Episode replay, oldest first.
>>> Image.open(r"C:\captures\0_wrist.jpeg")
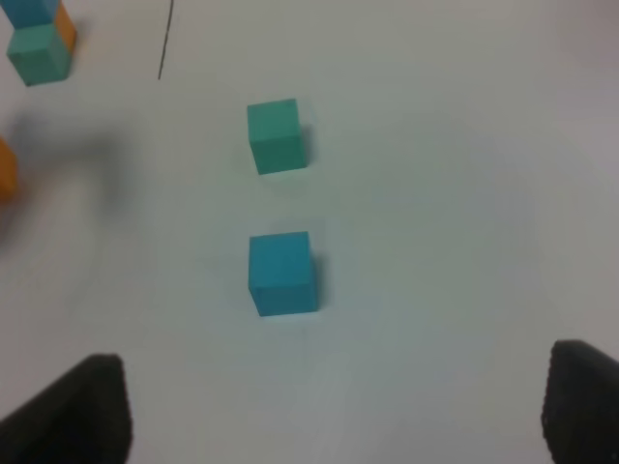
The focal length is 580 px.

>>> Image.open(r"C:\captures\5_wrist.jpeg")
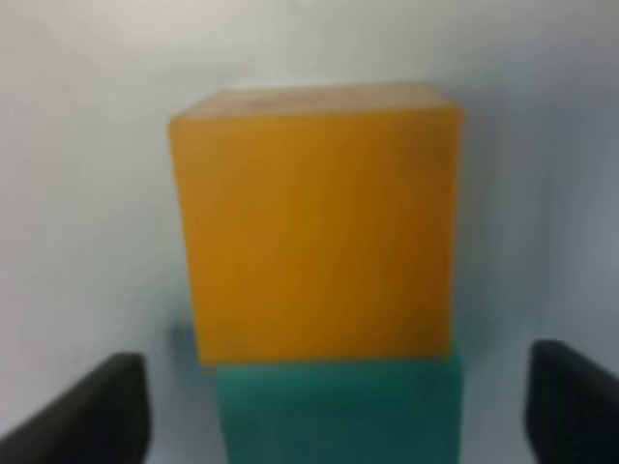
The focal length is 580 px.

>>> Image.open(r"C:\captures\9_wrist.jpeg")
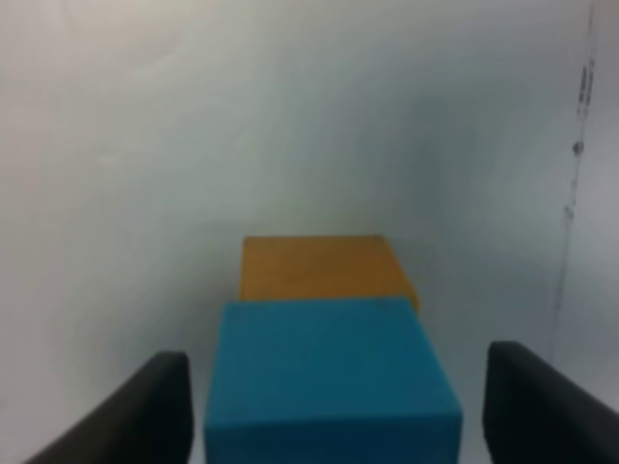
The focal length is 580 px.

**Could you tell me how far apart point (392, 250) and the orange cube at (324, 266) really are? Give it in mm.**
Approx. 31 millimetres

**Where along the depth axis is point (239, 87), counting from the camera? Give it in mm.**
Approx. 155 millimetres

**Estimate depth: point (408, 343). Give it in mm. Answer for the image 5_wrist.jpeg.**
Approx. 100 millimetres

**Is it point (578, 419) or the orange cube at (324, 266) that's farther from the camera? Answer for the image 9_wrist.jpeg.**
The orange cube at (324, 266)

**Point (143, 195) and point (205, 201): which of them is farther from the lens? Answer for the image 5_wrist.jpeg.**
Point (143, 195)

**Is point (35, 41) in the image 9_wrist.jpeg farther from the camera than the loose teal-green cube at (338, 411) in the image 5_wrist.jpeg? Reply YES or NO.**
YES

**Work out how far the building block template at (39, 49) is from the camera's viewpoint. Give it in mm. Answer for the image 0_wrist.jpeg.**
Approx. 561 millimetres

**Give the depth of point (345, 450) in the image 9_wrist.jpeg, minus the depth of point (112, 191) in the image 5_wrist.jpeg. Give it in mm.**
-28 millimetres

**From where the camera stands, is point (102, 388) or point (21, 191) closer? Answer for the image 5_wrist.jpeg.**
Point (102, 388)

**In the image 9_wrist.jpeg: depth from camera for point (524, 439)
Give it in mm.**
Approx. 118 millimetres

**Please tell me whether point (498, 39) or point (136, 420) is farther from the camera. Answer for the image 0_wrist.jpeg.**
Point (498, 39)

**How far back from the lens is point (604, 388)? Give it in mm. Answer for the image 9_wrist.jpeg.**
Approx. 97 millimetres

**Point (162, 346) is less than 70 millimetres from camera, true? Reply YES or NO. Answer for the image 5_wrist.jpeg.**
NO

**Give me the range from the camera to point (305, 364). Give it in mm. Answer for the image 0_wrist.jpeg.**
Approx. 372 millimetres

